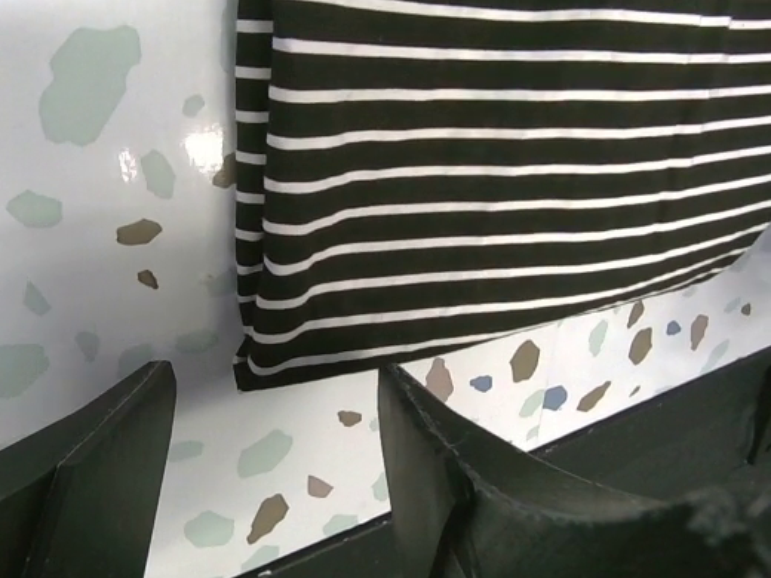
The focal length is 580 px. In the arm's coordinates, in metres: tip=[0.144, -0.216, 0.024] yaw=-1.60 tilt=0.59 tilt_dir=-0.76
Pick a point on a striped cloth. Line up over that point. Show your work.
Striped cloth: pixel (506, 117)
Going straight down, the gripper lands at: (268, 365)
Error right in the picture ≈ 0.070 m
Error up in the picture ≈ 0.060 m
Picture right, in the arm's axes = (cos(yaw), sin(yaw)) = (cos(-1.60), sin(-1.60)) = (-0.029, -1.000)
Picture up, in the arm's axes = (-sin(yaw), cos(yaw)) = (1.000, -0.029)
Move = error right · picture right + error up · picture up = 0.070 · (-0.029, -1.000) + 0.060 · (1.000, -0.029) = (0.058, -0.072) m
Target = tip + move = (0.144, -0.216) + (0.058, -0.072) = (0.202, -0.288) m
Length of the move = √(0.058² + (-0.072)²) = 0.092 m
Lined up to begin with (within 0.02 m)? 0.092 ≥ 0.02, so no
